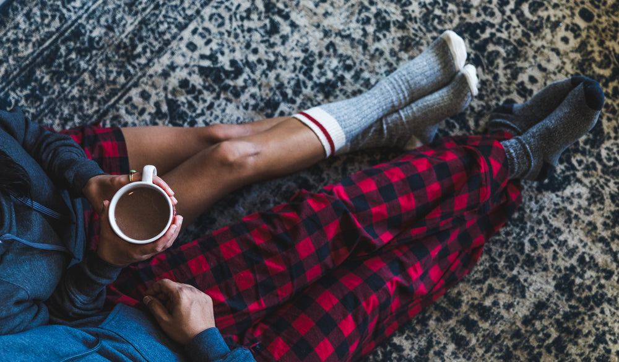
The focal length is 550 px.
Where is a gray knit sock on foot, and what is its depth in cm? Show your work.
Position in the image: (387, 93)
Endpoints: (316, 134), (465, 48)
Apparent size = √((465 − 316)² + (134 − 48)²) = 172 px
True size ≈ 36.1 cm
Depth = focal length × true size ÷ apparent size = 550 × 36.1 ÷ 172 = 115.4 cm
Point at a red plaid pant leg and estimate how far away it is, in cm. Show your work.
Position in the image: (341, 242)
Endpoints: (112, 300), (509, 183)
Apparent size = √((509 − 112)² + (300 − 183)²) = 414 px
True size ≈ 73.8 cm
Depth = focal length × true size ÷ apparent size = 550 × 73.8 ÷ 414 = 98.0 cm
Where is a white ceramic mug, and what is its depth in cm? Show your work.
Position in the image: (126, 190)
Endpoints: (124, 240), (154, 166)
Apparent size = √((154 − 124)² + (240 − 166)²) = 80 px
True size ≈ 10.4 cm
Depth = focal length × true size ÷ apparent size = 550 × 10.4 ÷ 80 = 71.5 cm
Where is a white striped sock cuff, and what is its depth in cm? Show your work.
Position in the image: (324, 128)
Endpoints: (306, 110), (341, 147)
Apparent size = √((341 − 306)² + (147 − 110)²) = 51 px
True size ≈ 10.1 cm
Depth = focal length × true size ÷ apparent size = 550 × 10.1 ÷ 51 = 108.9 cm
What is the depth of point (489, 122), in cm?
120.6
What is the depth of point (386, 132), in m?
1.166
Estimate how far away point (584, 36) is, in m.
1.223
